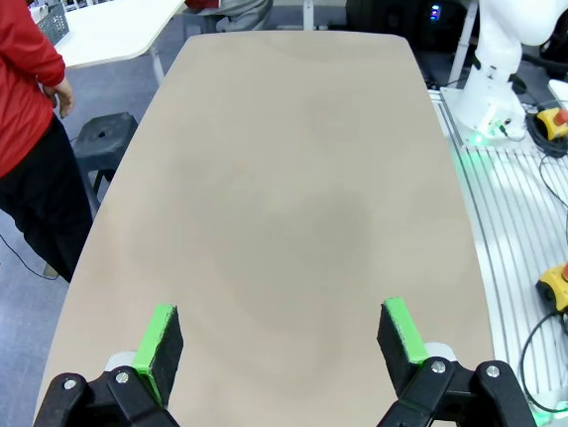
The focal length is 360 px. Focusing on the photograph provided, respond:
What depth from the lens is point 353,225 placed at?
1.696 feet

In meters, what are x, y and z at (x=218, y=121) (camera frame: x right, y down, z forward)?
(-0.126, -0.177, 0.670)

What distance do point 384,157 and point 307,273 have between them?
0.837 ft

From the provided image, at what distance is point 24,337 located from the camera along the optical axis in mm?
1283

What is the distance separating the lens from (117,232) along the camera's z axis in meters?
0.526

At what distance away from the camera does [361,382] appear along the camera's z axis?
1.266ft

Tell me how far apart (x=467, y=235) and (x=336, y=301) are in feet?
0.751

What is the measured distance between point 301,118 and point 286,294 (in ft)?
1.154

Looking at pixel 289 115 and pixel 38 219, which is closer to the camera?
pixel 289 115

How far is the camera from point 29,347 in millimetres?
1255

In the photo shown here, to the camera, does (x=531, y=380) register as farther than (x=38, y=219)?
No

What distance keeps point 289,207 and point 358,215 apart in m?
0.104

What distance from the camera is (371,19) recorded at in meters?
1.722

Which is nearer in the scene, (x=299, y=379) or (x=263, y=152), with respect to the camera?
(x=299, y=379)

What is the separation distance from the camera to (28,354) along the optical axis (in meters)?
1.235

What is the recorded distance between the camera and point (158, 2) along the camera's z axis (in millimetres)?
1165

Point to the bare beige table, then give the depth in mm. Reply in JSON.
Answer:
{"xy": [281, 166], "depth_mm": 592}

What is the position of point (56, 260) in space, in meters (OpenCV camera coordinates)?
(-0.856, 0.179, 1.163)
